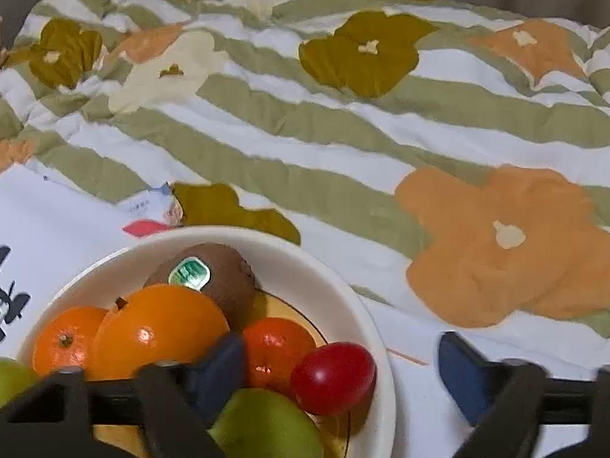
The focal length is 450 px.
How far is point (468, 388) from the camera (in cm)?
10.5
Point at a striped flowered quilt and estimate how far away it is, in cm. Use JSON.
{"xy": [557, 187], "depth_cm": 50.6}
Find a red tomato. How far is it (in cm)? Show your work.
Position in the image: (332, 379)
Opposite edges: (309, 353), (357, 402)
Size in pixels = sqrt((357 - 309)^2 + (402 - 353)^2) = 69 px
True size ≈ 2.6 cm
Distance = focal length * true size / size in pixels = 450 * 2.6 / 69 = 17.0 cm
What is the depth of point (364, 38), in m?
0.784
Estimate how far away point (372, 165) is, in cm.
57.0
